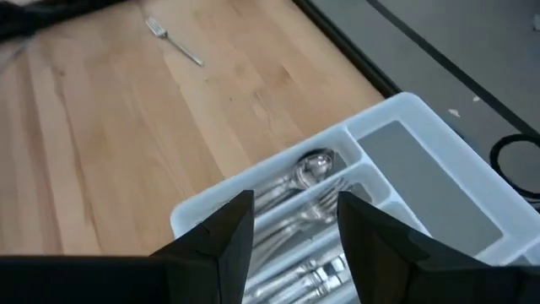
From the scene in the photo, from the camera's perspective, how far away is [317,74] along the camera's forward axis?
492 millimetres

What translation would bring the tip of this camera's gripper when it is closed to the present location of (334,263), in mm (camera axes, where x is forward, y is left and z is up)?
(223, -67, -117)

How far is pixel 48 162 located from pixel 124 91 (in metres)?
0.165

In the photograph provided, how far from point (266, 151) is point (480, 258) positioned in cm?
31.1

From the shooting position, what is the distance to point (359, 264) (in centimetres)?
8.5

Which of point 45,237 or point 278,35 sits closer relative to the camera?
point 45,237

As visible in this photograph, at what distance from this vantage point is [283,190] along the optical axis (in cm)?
37.4

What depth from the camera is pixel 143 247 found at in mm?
362

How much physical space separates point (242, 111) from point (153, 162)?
0.163 meters

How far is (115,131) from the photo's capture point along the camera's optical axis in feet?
1.475

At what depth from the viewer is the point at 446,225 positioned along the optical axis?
35.7 centimetres

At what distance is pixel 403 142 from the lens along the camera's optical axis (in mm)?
417

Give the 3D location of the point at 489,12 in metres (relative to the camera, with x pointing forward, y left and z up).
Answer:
(1.825, -1.480, 0.952)

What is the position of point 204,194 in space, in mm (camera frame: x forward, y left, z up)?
(349, 85, -53)

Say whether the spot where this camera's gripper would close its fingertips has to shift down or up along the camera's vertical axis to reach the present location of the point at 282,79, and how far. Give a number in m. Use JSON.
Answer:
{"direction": "up", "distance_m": 0.150}

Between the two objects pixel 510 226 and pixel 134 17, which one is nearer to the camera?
pixel 510 226

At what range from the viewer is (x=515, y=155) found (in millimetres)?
1263

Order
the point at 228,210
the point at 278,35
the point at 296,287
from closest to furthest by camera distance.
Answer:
the point at 228,210 < the point at 296,287 < the point at 278,35

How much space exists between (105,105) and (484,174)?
0.593m

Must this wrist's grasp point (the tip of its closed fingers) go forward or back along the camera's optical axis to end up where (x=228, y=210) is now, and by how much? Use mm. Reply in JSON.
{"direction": "back", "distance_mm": 26}

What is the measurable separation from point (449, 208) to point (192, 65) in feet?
1.579

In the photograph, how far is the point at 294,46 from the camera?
0.528m

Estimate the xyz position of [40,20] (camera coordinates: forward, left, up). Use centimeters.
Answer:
(56.4, 48.1, 27.6)

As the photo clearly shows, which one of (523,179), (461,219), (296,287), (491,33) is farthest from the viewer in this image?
(491,33)

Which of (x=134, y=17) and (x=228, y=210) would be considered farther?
(x=134, y=17)

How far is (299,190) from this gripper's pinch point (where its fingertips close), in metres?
0.267

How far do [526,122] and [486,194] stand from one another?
1503mm
